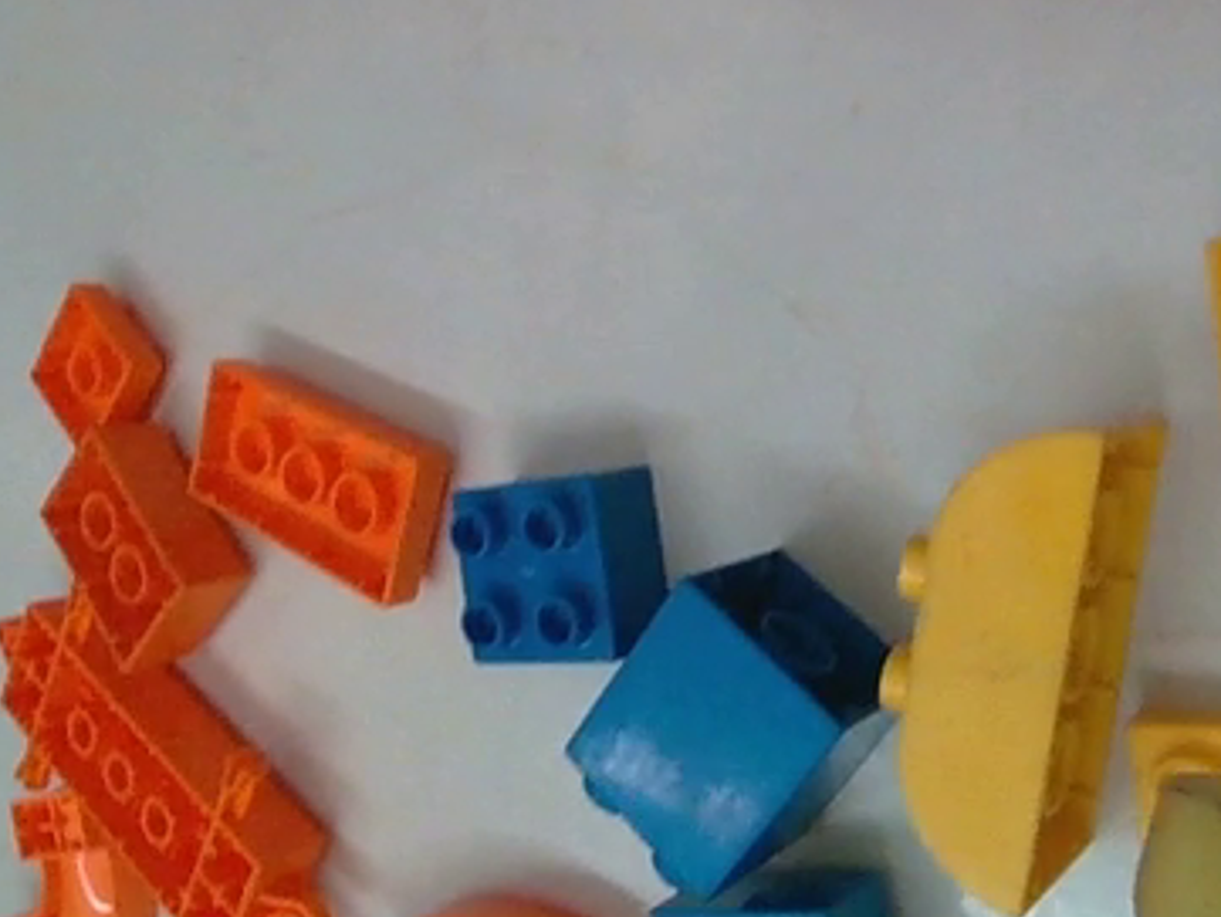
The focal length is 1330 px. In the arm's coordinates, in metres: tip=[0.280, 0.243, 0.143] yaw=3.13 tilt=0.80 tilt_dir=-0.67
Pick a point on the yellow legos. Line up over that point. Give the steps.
Yellow legos: at (1033, 664)
Where the gripper would land: (969, 617)
Gap right in the image ~ 0.008 m
Gap up in the image ~ -0.005 m
Image right, in the arm's axes = (cos(yaw), sin(yaw)) = (cos(3.13), sin(3.13)) = (-1.000, 0.012)
Image up, in the arm's axes = (-sin(yaw), cos(yaw)) = (-0.012, -1.000)
Move = gap right * image right + gap up * image up = 0.008 * (-1.000, 0.012) + (-0.005) * (-0.012, -1.000) = (-0.008, 0.005) m
Goal = tip + move = (0.280, 0.243) + (-0.008, 0.005) = (0.272, 0.248) m
Length of the move = sqrt((-0.008)**2 + 0.005**2) = 0.009 m
Lined up before the move (within 0.02 m)? 0.009 < 0.02, so yes
